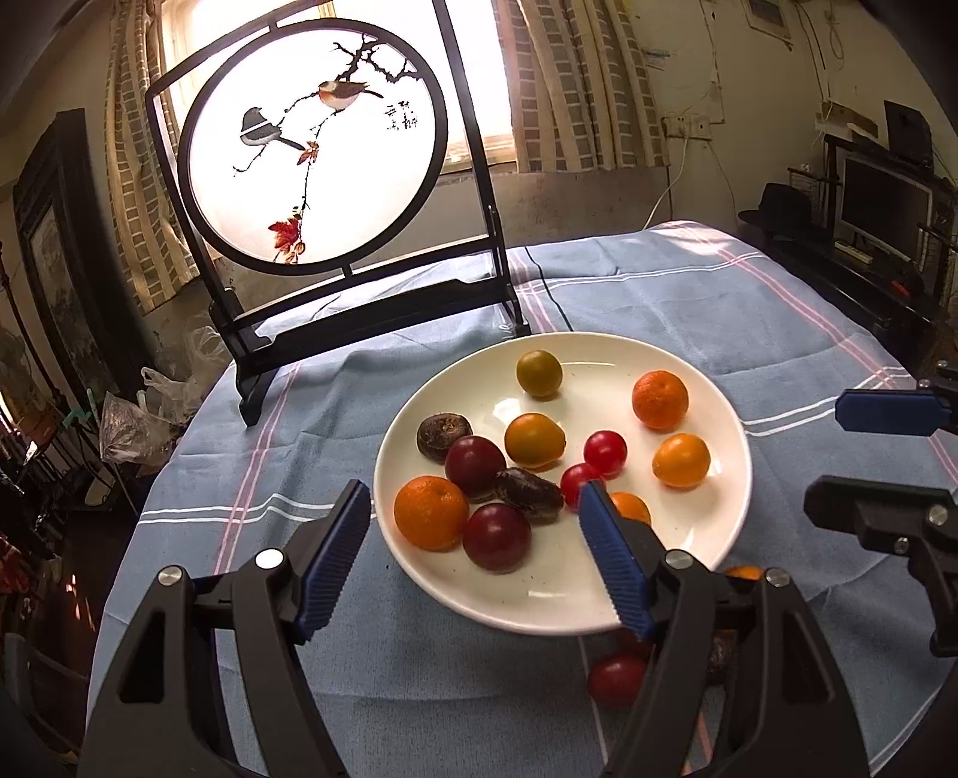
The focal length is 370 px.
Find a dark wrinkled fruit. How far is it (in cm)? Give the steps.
Position in the image: (440, 430)
Endpoints: (422, 453), (458, 415)
Apparent size = √((458 − 422)² + (453 − 415)²) = 52 px
True size ≈ 4.0 cm
Depth = focal length × true size / apparent size = 370 × 4.0 / 52 = 28.5 cm
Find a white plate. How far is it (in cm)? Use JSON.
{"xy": [557, 592], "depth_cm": 18.0}
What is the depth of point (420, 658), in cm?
16.7
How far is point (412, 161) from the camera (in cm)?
32.7
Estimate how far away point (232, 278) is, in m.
1.028
